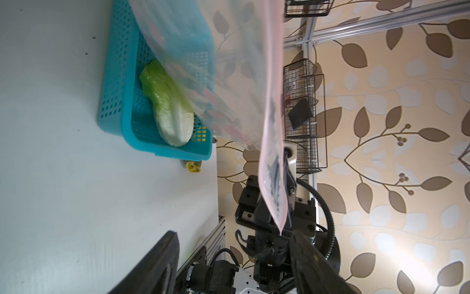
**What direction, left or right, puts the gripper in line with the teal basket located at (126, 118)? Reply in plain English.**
For alignment with the teal basket located at (126, 118), the direction of travel is left.

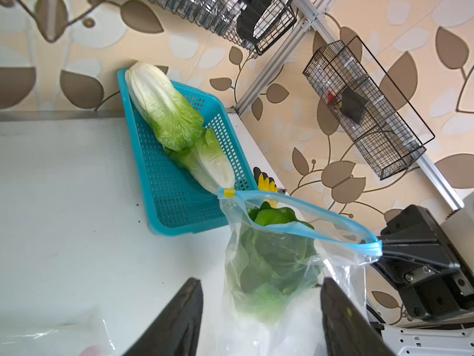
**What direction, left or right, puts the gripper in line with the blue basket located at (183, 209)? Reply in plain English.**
For alignment with the blue basket located at (183, 209), the direction of travel is left.

